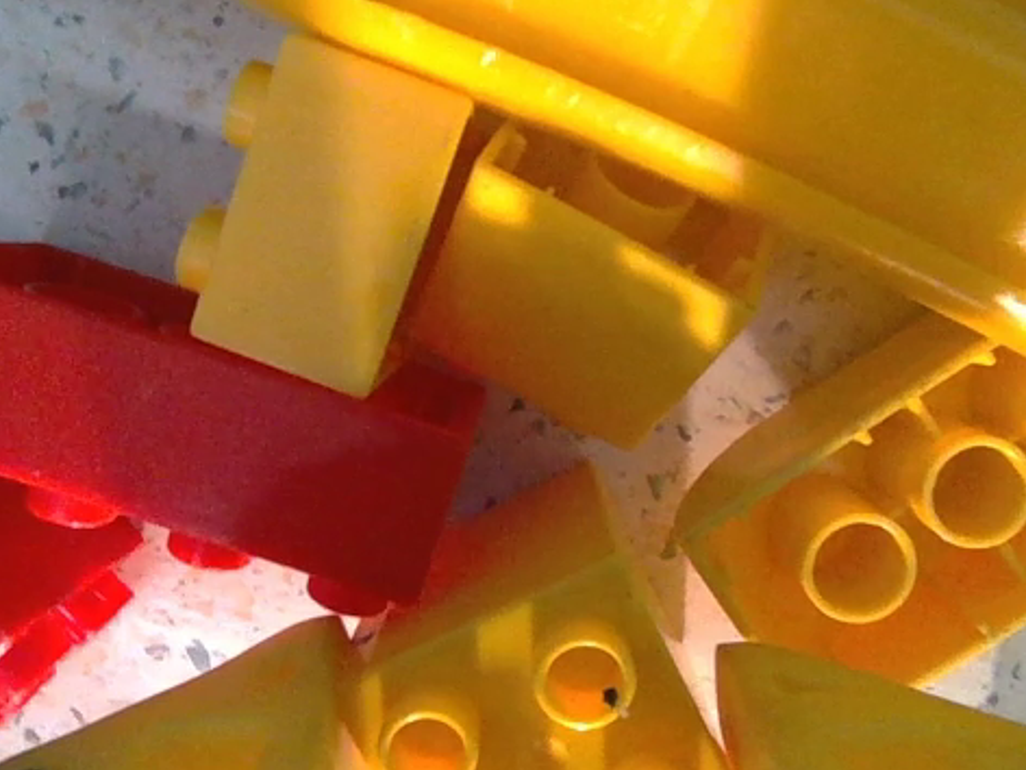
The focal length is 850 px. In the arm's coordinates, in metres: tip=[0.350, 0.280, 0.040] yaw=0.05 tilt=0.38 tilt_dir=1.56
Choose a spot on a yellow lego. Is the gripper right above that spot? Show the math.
Yellow lego: at (535, 708)
Where the gripper would land: (550, 681)
Gap right in the picture ≈ -0.002 m
Gap up in the picture ≈ 0.003 m
Picture right, in the arm's axes = (cos(yaw), sin(yaw)) = (cos(0.05), sin(0.05)) = (0.999, 0.050)
Picture up, in the arm's axes = (-sin(yaw), cos(yaw)) = (-0.050, 0.999)
Move = gap right * picture right + gap up * picture up = -0.002 * (0.999, 0.050) + 0.003 * (-0.050, 0.999) = (-0.002, 0.003) m
New position = tip + move = (0.350, 0.280) + (-0.002, 0.003) = (0.348, 0.283) m
Length of the move = sqrt((-0.002)^2 + 0.003^2) = 0.004 m
Lined up (within 0.02 m)? 0.004 < 0.02, so yes
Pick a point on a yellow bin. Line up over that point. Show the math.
Yellow bin: at (753, 31)
Where the gripper would land: (550, 681)
Gap right in the picture ≈ 0.016 m
Gap up in the picture ≈ 0.064 m
Picture right, in the arm's axes = (cos(yaw), sin(yaw)) = (cos(0.05), sin(0.05)) = (0.999, 0.050)
Picture up, in the arm's axes = (-sin(yaw), cos(yaw)) = (-0.050, 0.999)
Move = gap right * picture right + gap up * picture up = 0.016 * (0.999, 0.050) + 0.064 * (-0.050, 0.999) = (0.013, 0.065) m
New position = tip + move = (0.350, 0.280) + (0.013, 0.065) = (0.363, 0.345) m
Length of the move = sqrt(0.013^2 + 0.065^2) = 0.066 m
Lined up to begin with (within 0.02 m)? 0.066 >= 0.02, so no
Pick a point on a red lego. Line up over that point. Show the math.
Red lego: at (124, 401)
Where the gripper would land: (550, 681)
Gap right in the picture ≈ -0.042 m
Gap up in the picture ≈ 0.032 m
Picture right, in the arm's axes = (cos(yaw), sin(yaw)) = (cos(0.05), sin(0.05)) = (0.999, 0.050)
Picture up, in the arm's axes = (-sin(yaw), cos(yaw)) = (-0.050, 0.999)
Move = gap right * picture right + gap up * picture up = -0.042 * (0.999, 0.050) + 0.032 * (-0.050, 0.999) = (-0.044, 0.030) m
New position = tip + move = (0.350, 0.280) + (-0.044, 0.030) = (0.306, 0.310) m
Length of the move = sqrt((-0.044)^2 + 0.030^2) = 0.053 m
Lined up to begin with (within 0.02 m)? 0.053 >= 0.02, so no
